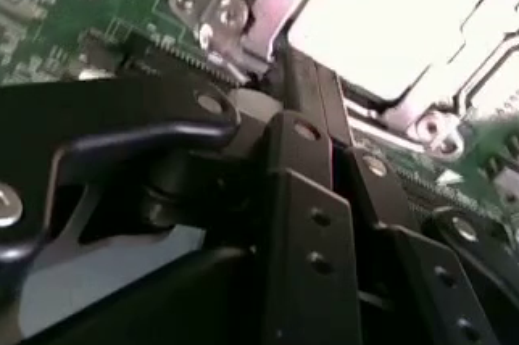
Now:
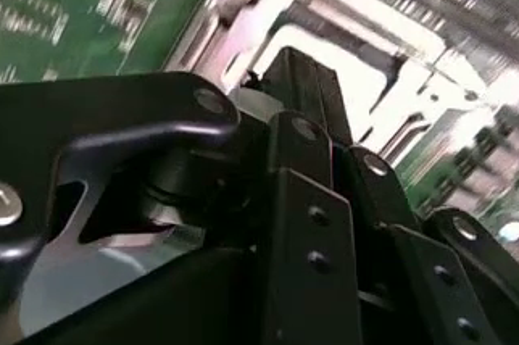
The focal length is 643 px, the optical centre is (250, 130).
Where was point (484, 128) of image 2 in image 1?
out of view
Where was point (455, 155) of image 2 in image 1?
out of view
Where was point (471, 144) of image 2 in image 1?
out of view
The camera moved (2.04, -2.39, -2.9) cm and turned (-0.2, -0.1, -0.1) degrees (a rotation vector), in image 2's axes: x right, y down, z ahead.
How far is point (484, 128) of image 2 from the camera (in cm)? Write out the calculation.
In image 1: out of view, so can't triangulate
Estimated depth ≈ 21.2 cm
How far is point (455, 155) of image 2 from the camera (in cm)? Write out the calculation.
In image 1: out of view, so can't triangulate
Estimated depth ≈ 21.9 cm
